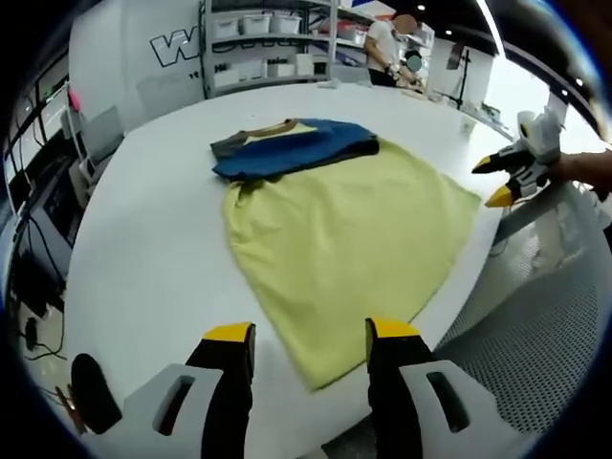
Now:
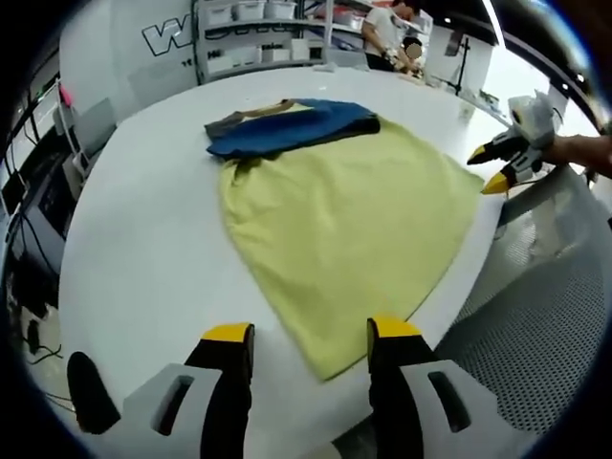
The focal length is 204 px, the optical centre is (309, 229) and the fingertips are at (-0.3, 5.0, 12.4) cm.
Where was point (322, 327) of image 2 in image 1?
[316, 341]
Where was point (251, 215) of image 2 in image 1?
[254, 235]
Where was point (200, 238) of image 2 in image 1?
[205, 255]
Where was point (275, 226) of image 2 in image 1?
[277, 246]
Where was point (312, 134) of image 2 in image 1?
[313, 156]
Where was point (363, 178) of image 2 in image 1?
[363, 199]
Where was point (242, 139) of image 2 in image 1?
[247, 160]
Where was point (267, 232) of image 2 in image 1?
[268, 252]
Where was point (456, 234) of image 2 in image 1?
[450, 254]
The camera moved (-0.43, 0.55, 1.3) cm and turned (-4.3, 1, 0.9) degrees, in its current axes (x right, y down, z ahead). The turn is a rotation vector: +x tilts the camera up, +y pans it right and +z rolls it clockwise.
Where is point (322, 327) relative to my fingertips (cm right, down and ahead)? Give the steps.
In image 1: (316, 341)
Lens distortion: too large to triangulate
Estimated depth ≈ 12.7 cm
Right of the camera ≈ 0.8 cm
Down from the camera ≈ 6.7 cm
From the fingertips = (right, down, depth) − fingertips = (0.8, 6.7, 12.7) − (-0.3, 5.0, 12.4) = (1.1, 1.7, 0.3) cm
If I closed now, would that point be between the fingertips? maybe
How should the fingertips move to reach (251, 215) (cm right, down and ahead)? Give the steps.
In image 1: (254, 235)
Lens distortion: small
Corrected for the turn = (254, 235) rotated by (4.3, -1, -0.9) degrees = (250, 221)
Disparity in y = 221 − 215 = 6 px, too small to triangulate
Estimated depth ≈ 18.3 cm
Right of the camera = (x − centre x) × depth ÷ focal length = (251 − 309) × 18.3 ÷ 204 = -5.2 cm
Down from the camera = (y − centre y) × depth ÷ focal length = (215 − 229) × 18.3 ÷ 204 = -1.3 cm
From the fingertips = (right, down, depth) − fingertips = (-5.2, -1.3, 18.3) − (-0.3, 5.0, 12.4) = (-4.9, -6.3, 5.9) cm
If I closed now, would that point be between the fingertips? no
